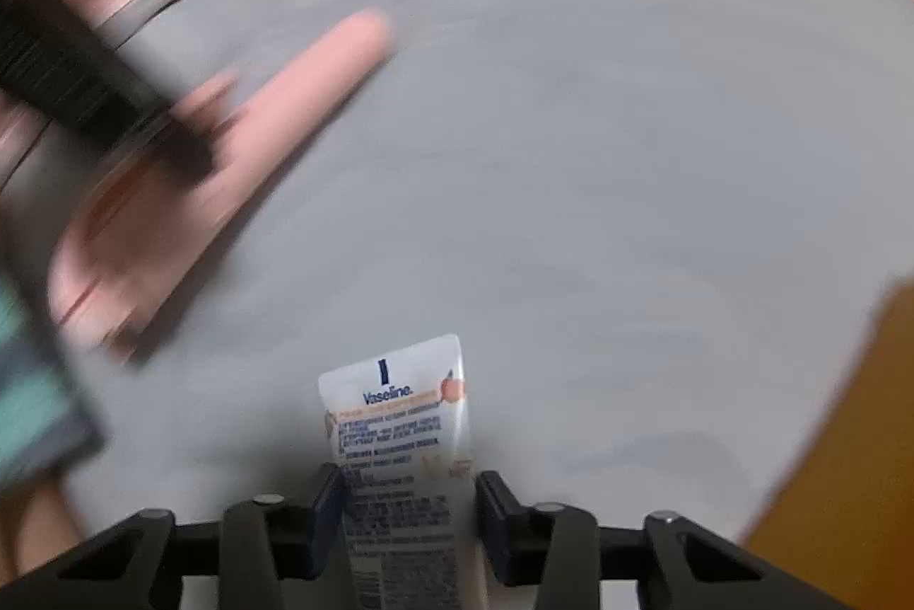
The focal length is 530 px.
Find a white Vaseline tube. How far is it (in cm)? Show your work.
Position in the image: (398, 436)
Edge pixels: (350, 490), (472, 473)
Size in the image = √((472 - 350)² + (490 - 473)²) = 123 px
True size ≈ 3.0 cm
Distance = focal length · true size / size in the image = 530 · 3.0 / 123 = 12.9 cm
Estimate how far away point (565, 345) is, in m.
0.162
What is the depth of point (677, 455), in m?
0.156
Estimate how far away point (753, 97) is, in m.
0.193
